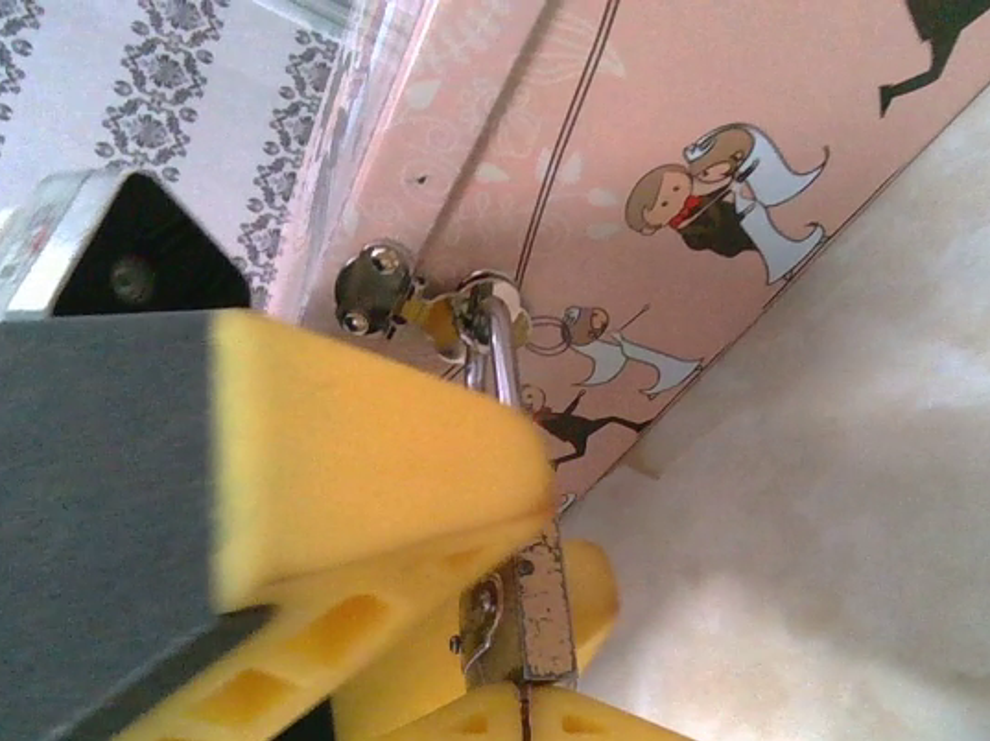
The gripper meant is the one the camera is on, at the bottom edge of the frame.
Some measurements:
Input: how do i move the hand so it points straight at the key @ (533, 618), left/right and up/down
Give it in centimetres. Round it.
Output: 0 right, 1 up
